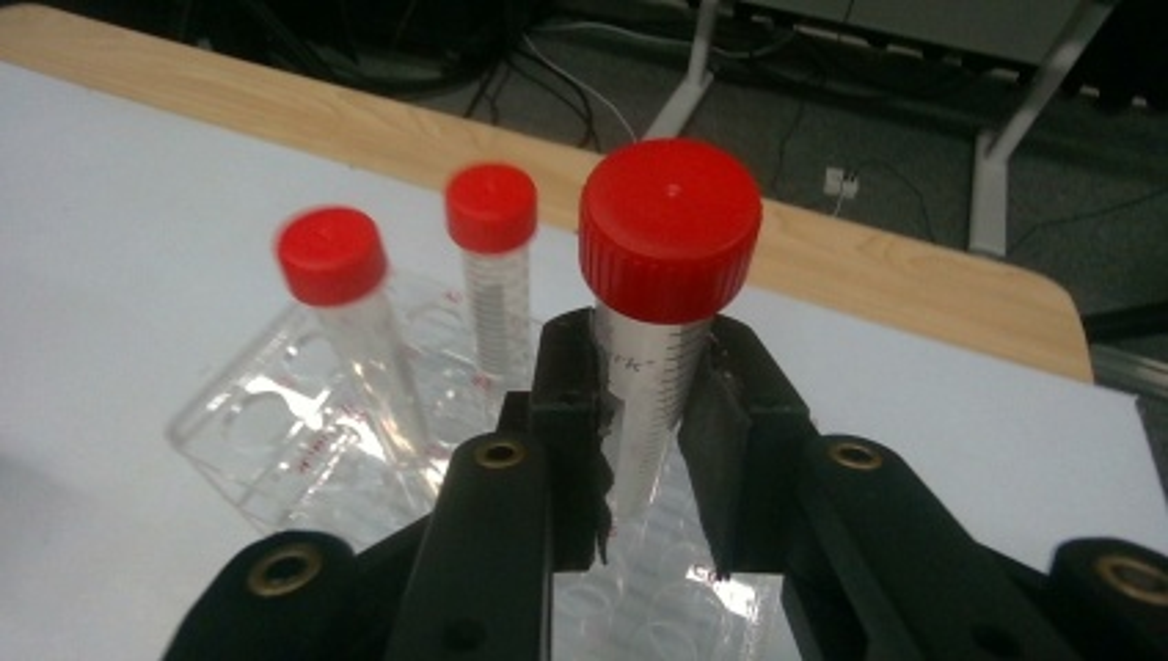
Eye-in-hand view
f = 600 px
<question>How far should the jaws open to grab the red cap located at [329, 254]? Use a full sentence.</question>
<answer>The red cap located at [329, 254] is approximately 19mm in width.</answer>
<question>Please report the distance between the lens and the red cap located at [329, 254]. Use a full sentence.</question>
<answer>The camera sees the red cap located at [329, 254] at a depth of 119mm.</answer>
